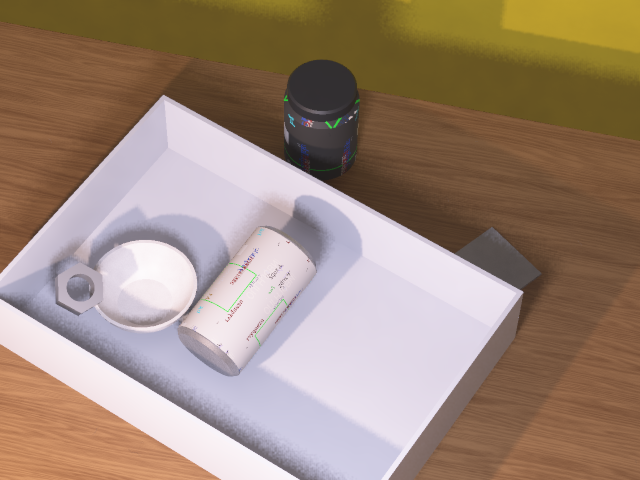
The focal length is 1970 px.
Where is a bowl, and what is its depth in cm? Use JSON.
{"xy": [145, 286], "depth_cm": 175.8}
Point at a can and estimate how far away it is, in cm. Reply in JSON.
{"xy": [247, 300], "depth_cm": 167.1}
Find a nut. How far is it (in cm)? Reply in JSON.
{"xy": [90, 278], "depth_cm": 169.8}
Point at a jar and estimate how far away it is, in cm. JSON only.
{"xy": [321, 119], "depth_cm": 175.6}
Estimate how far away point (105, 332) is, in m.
1.74
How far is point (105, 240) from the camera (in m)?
1.79
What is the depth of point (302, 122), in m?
1.77
